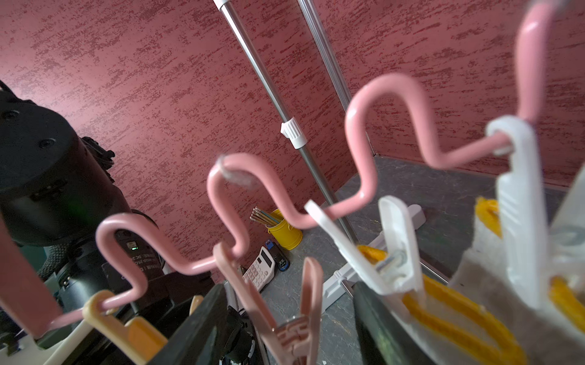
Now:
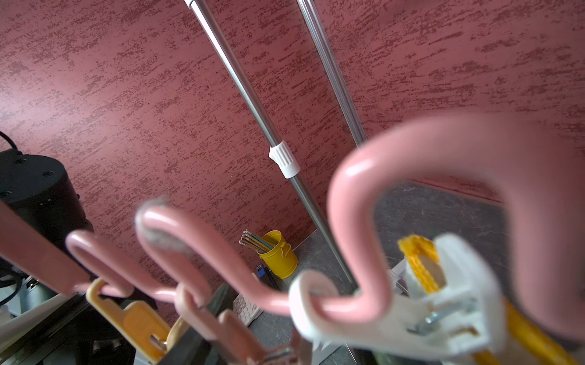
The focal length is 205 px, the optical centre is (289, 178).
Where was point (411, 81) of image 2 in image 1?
[399, 67]
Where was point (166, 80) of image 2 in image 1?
[180, 73]
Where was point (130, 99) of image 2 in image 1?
[149, 91]
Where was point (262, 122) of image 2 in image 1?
[277, 101]
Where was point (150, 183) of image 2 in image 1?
[168, 167]
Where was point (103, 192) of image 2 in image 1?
[127, 175]
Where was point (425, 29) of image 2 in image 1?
[410, 21]
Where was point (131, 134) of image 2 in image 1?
[150, 123]
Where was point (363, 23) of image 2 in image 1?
[356, 16]
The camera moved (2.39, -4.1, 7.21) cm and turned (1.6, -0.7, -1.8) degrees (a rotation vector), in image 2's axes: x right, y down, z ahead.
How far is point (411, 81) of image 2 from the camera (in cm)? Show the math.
Same point in image 1: (399, 67)
Lens distortion: small, but non-square pixels can throw off triangulation
Depth ~ 52.2 cm
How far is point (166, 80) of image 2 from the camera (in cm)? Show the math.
Same point in image 1: (180, 73)
Lens distortion: small, but non-square pixels can throw off triangulation
Depth ~ 56.8 cm
